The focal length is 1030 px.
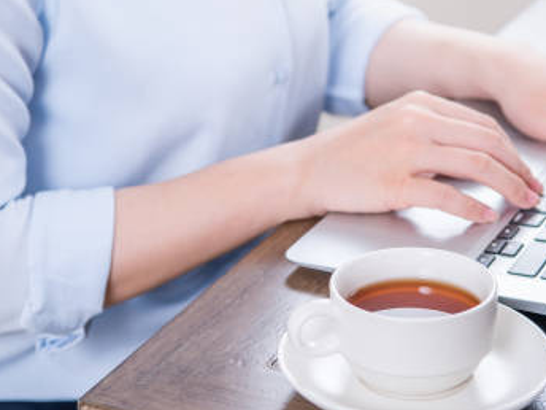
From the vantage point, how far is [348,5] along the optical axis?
48.5 inches

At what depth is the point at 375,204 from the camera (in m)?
0.77

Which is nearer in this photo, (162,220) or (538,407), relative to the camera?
(538,407)

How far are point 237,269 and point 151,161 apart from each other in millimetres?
227

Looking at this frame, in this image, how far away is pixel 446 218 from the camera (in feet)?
2.51

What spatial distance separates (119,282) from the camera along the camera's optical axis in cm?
81

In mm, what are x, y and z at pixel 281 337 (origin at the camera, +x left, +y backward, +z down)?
(-5, -624, 80)

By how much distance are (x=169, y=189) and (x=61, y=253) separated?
10cm

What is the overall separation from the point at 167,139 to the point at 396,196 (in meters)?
0.24

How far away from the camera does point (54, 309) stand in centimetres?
78

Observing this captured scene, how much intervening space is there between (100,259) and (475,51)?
1.52 feet

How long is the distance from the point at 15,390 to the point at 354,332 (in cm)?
49

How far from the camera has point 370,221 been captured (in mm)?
770

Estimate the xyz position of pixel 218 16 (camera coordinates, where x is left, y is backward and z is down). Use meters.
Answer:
(0.05, -0.92, -0.17)

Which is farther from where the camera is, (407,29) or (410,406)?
(407,29)

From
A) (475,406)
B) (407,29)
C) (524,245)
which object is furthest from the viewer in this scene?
(407,29)

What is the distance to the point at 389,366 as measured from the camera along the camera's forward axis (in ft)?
1.72

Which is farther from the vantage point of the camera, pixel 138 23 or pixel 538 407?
pixel 138 23

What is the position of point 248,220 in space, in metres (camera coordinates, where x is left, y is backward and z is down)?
(0.02, -0.81, 0.01)

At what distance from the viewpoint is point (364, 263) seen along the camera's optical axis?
579mm

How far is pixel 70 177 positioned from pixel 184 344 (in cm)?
32

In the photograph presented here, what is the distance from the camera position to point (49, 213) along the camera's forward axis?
30.2 inches

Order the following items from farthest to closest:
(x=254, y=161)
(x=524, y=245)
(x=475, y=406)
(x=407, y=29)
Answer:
(x=407, y=29) > (x=254, y=161) > (x=524, y=245) > (x=475, y=406)
